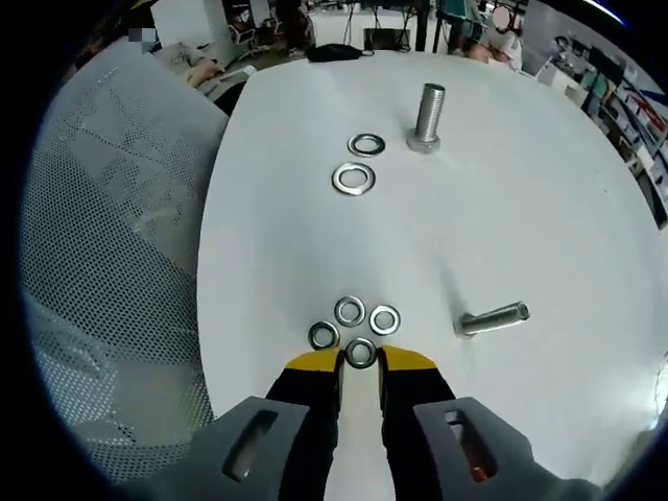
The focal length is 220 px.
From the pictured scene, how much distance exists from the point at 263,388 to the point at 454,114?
13.64 inches

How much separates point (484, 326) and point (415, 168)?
0.14 meters

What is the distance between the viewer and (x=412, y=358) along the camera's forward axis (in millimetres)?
92

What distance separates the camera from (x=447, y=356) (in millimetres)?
120

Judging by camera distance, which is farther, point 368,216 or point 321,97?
point 321,97

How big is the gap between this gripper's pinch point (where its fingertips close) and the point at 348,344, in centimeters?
1.3

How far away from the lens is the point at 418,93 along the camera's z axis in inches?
9.78

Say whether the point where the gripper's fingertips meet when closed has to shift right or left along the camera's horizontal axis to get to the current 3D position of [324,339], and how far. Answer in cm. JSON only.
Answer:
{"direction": "left", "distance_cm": 2.7}

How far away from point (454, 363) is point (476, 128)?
25.9 cm

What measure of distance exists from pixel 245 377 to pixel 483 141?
32.1cm

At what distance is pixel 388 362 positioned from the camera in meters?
0.09

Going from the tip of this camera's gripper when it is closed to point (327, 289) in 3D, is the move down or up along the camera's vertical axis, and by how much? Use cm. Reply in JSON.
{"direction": "up", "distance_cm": 3.0}

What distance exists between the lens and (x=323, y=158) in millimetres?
194

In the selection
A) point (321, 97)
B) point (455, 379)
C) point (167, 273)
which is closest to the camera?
point (455, 379)

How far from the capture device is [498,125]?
21.8cm

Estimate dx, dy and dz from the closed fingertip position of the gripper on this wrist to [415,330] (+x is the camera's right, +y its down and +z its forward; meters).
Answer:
(0.030, -0.005, 0.001)

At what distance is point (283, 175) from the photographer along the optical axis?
18.7cm

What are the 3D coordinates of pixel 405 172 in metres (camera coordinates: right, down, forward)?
(0.048, -0.068, 0.181)

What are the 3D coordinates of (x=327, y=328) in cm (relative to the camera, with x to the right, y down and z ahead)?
(-1.4, 4.8, 13.2)

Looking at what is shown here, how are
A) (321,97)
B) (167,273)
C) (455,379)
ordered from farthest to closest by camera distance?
(321,97) > (167,273) > (455,379)

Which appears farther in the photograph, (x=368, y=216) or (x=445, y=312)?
(x=368, y=216)

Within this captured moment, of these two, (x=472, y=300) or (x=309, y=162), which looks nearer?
(x=472, y=300)

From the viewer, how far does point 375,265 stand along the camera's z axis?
0.485ft

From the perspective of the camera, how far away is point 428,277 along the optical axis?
142 mm

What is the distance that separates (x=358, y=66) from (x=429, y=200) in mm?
337

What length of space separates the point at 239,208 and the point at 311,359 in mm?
145

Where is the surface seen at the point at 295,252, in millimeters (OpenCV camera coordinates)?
(-38, 1, 155)
